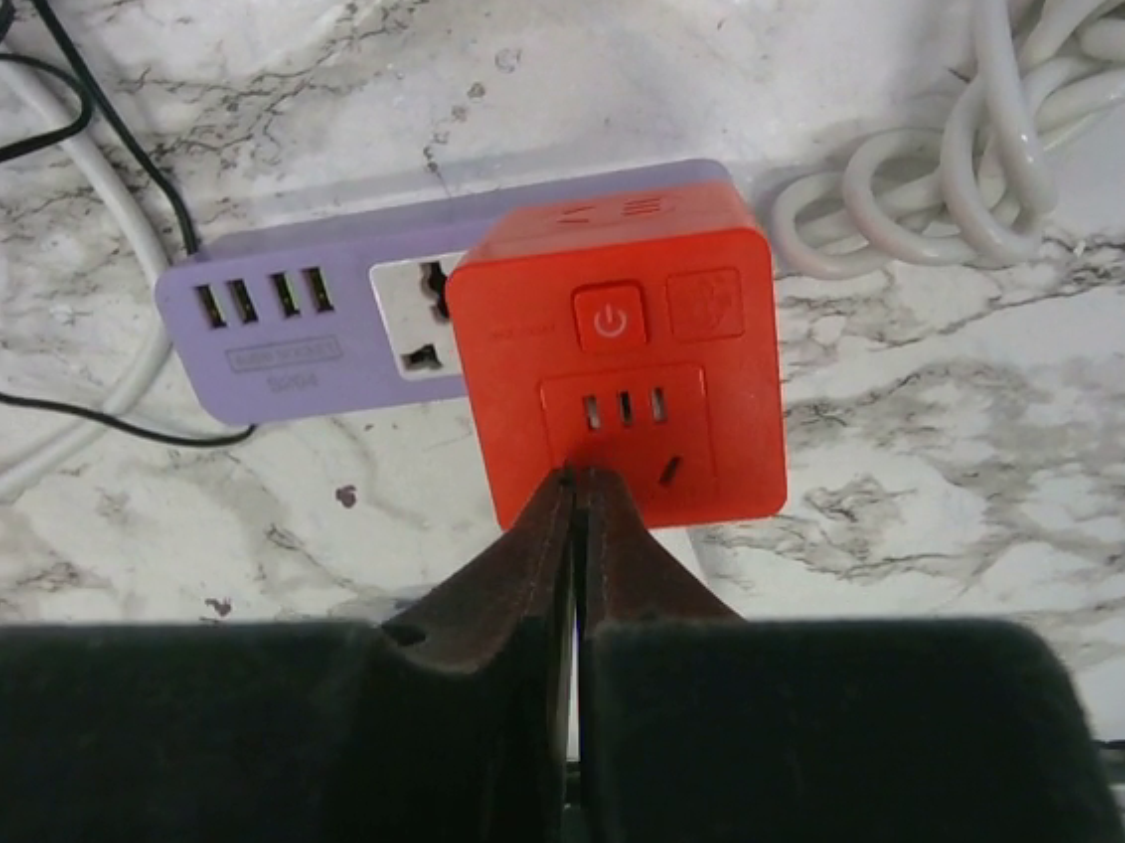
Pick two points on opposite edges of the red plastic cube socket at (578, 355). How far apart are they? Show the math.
Actual size ≈ 5.6 cm
Edge pixels: (463, 368), (773, 334)
Size in pixels = √((773 − 463)² + (368 − 334)²) = 312 px
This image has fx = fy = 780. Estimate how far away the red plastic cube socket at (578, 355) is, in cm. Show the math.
Depth = focal length × actual size / size in pixels = 780 × 5.6 / 312 = 14.0 cm
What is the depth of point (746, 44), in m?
0.203
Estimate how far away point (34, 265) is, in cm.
23.9
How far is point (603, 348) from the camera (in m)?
0.140
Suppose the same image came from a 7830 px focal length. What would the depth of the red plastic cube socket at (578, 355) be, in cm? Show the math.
Depth = focal length × actual size / size in pixels = 7830 × 5.6 / 312 = 140.5 cm
